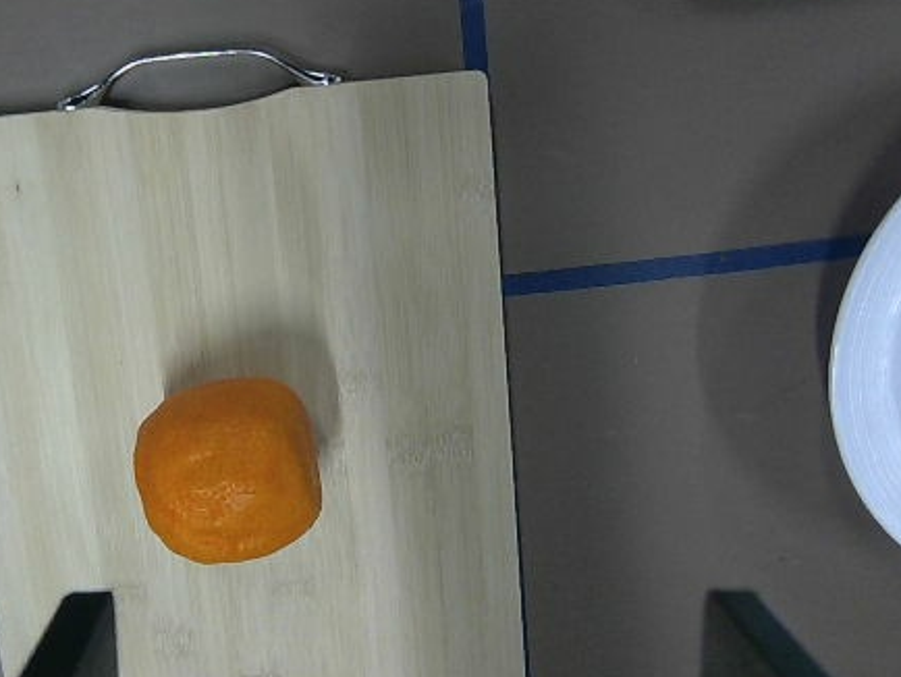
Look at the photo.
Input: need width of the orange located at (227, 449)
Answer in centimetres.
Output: Roughly 7 centimetres.
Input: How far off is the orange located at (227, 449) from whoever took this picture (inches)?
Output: Roughly 14 inches.
